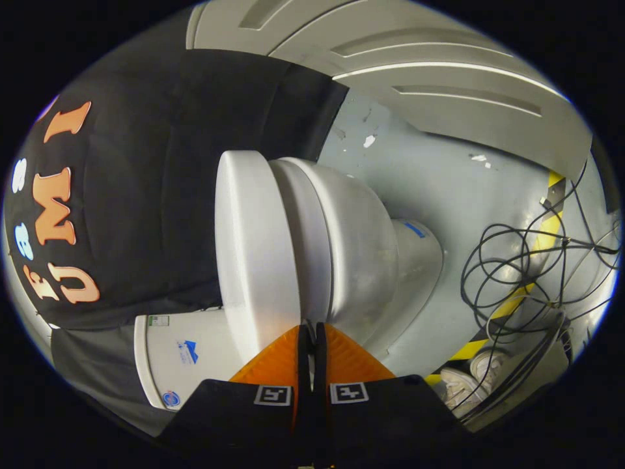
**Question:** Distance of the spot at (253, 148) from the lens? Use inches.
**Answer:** About 33.0 in from the camera.

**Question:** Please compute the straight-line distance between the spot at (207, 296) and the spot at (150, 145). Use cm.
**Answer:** 107.0 cm

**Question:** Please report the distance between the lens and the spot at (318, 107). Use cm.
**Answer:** 83.6 cm or so.

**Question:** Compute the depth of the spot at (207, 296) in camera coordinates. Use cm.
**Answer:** 120.8 cm.

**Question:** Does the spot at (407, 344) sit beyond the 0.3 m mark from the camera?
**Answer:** yes

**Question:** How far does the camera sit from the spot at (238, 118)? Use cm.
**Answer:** 71.4 cm or so.

